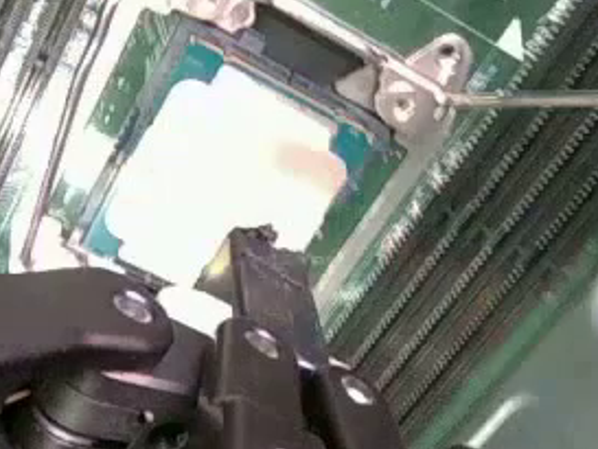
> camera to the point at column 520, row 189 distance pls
0.206 metres.
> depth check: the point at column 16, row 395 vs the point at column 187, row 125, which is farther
The point at column 187, row 125.
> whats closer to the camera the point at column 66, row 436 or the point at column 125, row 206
The point at column 66, row 436.
